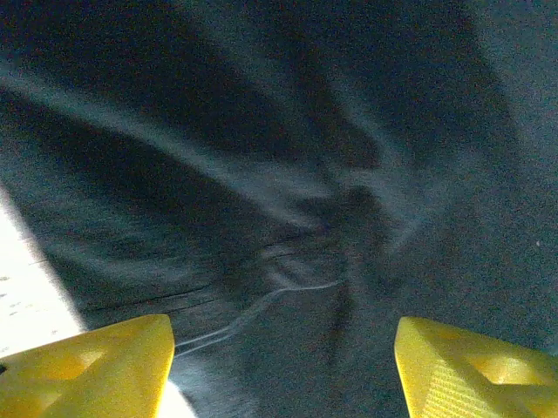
1. I'm teleoperating. How do I nudge the gripper in its own frame to get to the black cloth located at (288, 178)? Roughly is fine. Use a full sentence.
The displacement from the fingertips to the black cloth in the end-effector frame is 1mm right, 25mm up and 52mm forward.
